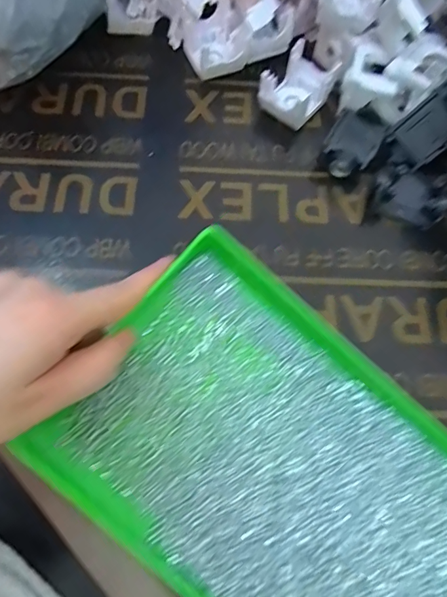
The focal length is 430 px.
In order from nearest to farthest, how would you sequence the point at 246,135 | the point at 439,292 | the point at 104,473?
the point at 104,473
the point at 439,292
the point at 246,135

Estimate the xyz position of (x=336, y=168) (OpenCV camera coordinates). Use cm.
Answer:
(9.1, -10.5, 34.7)

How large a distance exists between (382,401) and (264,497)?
9.1 cm

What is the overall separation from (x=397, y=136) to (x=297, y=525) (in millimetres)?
298

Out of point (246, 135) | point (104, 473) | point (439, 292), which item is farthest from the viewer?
point (246, 135)

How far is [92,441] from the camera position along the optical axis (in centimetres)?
22.7

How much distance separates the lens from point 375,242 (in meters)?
0.355

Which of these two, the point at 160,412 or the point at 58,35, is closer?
the point at 160,412

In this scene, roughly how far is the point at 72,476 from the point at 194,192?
0.748 feet

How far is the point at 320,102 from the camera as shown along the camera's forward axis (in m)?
0.374

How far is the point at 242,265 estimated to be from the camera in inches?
9.83

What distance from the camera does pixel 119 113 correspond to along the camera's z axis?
375 millimetres

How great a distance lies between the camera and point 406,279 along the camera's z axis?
334 mm

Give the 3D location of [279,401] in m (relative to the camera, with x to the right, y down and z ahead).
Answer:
(0.033, 0.060, 0.252)

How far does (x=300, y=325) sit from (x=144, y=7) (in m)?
0.323

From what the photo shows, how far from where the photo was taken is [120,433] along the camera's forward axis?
0.232 meters

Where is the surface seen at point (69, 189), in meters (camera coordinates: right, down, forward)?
(-0.125, -0.088, 0.347)

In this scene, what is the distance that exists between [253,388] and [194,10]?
332 millimetres

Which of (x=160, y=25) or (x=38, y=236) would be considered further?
(x=160, y=25)

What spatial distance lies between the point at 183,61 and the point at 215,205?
15.5 cm

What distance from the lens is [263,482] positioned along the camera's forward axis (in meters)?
0.237

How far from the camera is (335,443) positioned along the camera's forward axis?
25.1 cm
